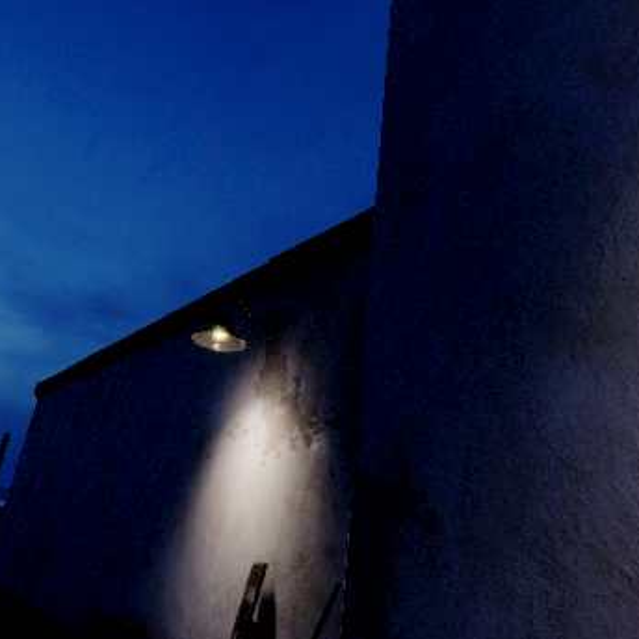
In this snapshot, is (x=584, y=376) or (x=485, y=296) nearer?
(x=584, y=376)

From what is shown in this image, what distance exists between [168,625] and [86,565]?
7.36 ft

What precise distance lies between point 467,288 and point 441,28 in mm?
953

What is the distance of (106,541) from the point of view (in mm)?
6532

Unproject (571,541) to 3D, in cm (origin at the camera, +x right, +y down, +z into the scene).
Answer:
(42, 37, 107)

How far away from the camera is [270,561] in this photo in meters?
4.25

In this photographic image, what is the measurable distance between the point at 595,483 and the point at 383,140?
4.05 feet

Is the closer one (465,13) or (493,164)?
(493,164)

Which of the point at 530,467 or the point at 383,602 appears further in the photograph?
the point at 383,602

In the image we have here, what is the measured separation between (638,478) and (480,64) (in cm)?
116

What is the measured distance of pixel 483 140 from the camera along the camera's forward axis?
61.0 inches

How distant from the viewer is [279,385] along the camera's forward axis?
487 cm

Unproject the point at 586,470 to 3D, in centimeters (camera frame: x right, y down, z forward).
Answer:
(46, 26, 109)

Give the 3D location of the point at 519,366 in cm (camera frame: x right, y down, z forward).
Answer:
(40, 9, 126)

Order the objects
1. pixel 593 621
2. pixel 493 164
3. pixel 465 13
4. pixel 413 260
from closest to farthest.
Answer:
pixel 593 621 < pixel 493 164 < pixel 413 260 < pixel 465 13

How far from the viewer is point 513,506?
1172 mm

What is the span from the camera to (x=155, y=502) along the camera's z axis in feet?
19.5

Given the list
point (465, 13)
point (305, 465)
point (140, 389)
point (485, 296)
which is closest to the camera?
point (485, 296)

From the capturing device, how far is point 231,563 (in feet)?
15.1

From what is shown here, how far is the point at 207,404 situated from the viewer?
5751mm

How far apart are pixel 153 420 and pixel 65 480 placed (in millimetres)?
2671

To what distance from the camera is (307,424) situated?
442cm

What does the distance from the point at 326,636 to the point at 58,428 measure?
726 cm
